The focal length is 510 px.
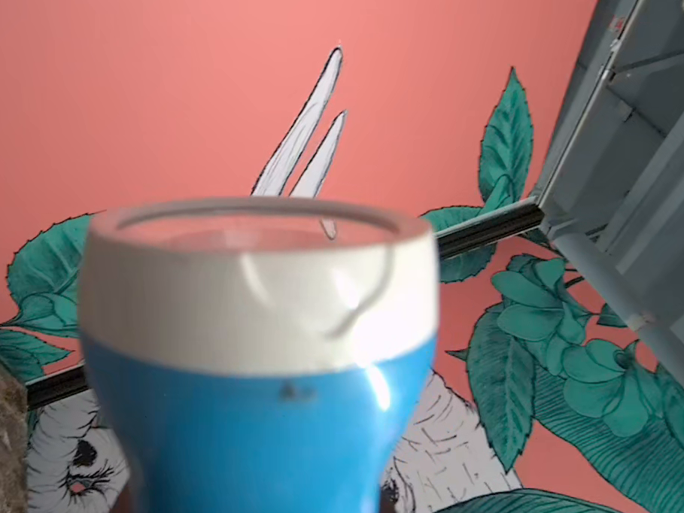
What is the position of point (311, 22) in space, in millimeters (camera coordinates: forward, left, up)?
(552, 37, 246)

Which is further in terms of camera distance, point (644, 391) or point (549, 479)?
point (644, 391)

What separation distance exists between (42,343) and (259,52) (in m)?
0.537

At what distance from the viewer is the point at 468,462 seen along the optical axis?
0.799m

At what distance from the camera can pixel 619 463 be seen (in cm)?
81.2

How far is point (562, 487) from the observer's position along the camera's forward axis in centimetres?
79.1

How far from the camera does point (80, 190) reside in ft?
1.841

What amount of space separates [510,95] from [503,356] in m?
0.388

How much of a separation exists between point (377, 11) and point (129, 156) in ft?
1.086

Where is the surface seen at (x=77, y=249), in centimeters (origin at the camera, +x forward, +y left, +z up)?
(62.8, 35.5, 0.9)

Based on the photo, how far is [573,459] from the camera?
2.663ft

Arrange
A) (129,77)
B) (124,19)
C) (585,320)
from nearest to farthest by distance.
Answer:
(124,19) < (129,77) < (585,320)

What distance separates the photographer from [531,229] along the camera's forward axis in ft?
3.385

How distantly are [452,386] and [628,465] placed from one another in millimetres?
239

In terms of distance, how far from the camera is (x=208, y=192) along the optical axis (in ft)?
2.176

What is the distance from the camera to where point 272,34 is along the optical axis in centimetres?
53.7

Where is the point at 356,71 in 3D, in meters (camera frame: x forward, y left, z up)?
(0.634, -0.013, 0.219)

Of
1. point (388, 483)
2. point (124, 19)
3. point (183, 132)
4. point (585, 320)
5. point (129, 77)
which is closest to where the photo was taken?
point (124, 19)

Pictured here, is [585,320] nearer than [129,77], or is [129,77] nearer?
[129,77]

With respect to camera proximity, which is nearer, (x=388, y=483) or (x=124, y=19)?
(x=124, y=19)

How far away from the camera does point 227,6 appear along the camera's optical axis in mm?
487

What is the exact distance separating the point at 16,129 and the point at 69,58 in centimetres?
9.7

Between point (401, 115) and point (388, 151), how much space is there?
0.058 m
